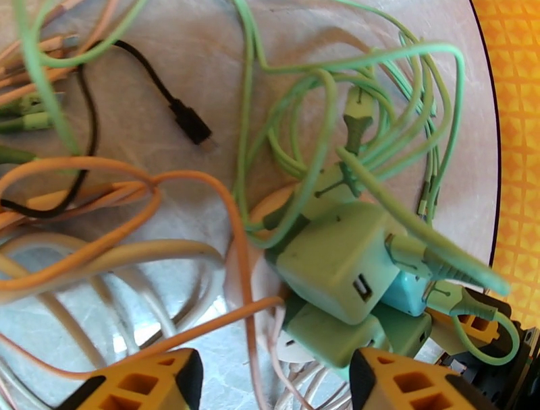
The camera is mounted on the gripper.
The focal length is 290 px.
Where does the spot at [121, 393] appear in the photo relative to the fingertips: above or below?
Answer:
Below
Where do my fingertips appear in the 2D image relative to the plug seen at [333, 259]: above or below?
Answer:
Below
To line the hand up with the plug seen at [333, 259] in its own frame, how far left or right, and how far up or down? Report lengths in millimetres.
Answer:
Right: 17mm / up: 32mm
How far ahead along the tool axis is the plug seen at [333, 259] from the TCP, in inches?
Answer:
0.5in
